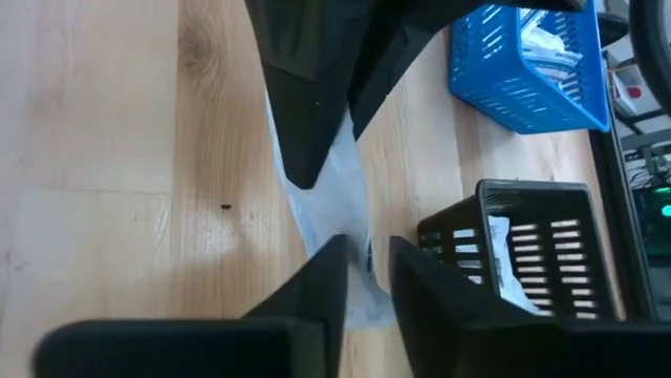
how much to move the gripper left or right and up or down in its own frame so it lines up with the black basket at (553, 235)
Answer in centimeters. Go 12.6 cm right and 4.5 cm down.
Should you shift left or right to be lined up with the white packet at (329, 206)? Left, as far as I can tell.
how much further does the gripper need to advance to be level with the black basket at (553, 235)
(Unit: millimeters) I'd say 93 mm.
